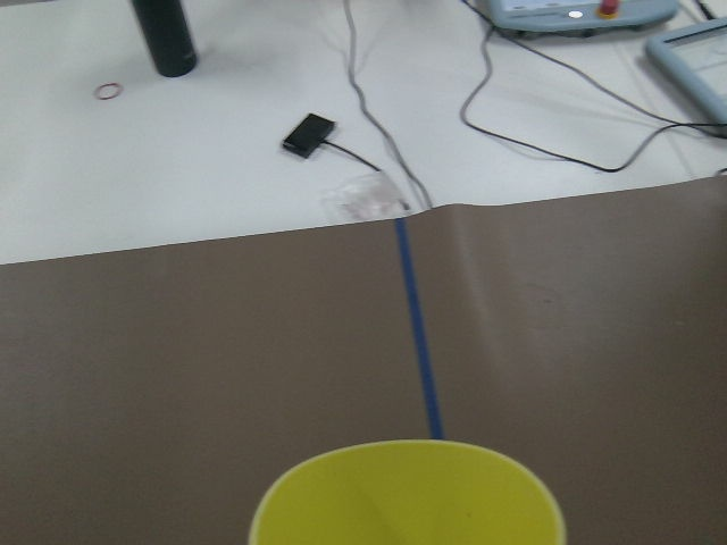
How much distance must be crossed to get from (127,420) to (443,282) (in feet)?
0.985

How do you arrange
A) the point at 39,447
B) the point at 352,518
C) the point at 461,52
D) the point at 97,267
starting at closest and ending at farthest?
the point at 352,518 → the point at 39,447 → the point at 97,267 → the point at 461,52

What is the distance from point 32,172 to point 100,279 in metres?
0.201

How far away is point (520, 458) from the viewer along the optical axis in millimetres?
408

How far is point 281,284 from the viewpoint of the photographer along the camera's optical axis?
505 mm

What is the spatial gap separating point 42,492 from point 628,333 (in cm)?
49.6

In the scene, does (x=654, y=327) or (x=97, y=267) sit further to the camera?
(x=97, y=267)

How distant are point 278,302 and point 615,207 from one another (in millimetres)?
352

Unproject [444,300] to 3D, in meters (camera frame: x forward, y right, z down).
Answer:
(0.488, 0.075, 0.024)

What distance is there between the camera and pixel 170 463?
16.39 inches

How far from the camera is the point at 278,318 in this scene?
0.484 m

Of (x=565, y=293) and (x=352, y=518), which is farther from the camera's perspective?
(x=565, y=293)

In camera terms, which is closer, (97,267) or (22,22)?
(97,267)

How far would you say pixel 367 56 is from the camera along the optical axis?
0.698 meters

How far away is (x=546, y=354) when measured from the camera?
17.90 inches

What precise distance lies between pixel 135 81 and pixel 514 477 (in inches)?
27.93

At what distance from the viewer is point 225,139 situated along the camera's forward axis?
2.049ft

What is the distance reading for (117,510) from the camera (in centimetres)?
39.8

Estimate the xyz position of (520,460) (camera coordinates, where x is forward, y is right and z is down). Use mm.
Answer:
(408, 122, 144)

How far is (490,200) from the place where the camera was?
56.5 cm

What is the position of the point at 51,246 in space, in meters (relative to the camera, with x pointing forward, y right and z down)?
(0.547, -0.324, -0.029)

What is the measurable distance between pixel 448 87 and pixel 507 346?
35.6cm

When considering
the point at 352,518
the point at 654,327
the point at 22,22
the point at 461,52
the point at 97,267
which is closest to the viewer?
the point at 352,518
